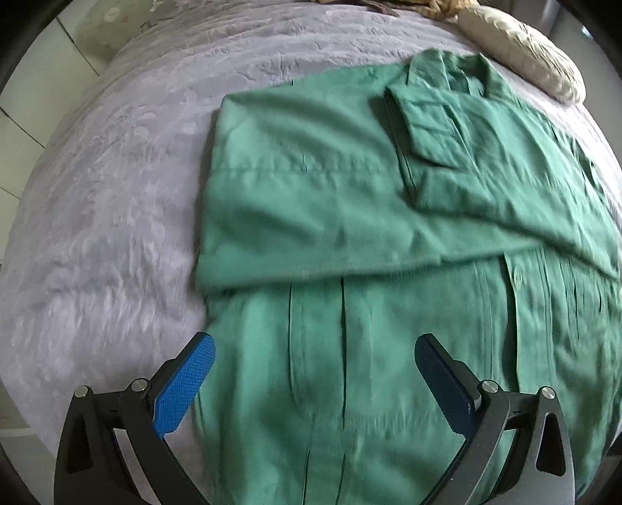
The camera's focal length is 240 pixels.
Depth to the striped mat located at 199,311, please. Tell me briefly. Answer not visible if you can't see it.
not visible

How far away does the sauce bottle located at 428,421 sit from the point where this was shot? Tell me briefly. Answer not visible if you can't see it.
not visible

Point to a large green garment. Answer not visible if you can't see it.
350,218

camera to the spot at pixel 439,312 distance pls
Tell me briefly.
Around 0.131 m.

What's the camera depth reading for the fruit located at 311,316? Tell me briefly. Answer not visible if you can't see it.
not visible

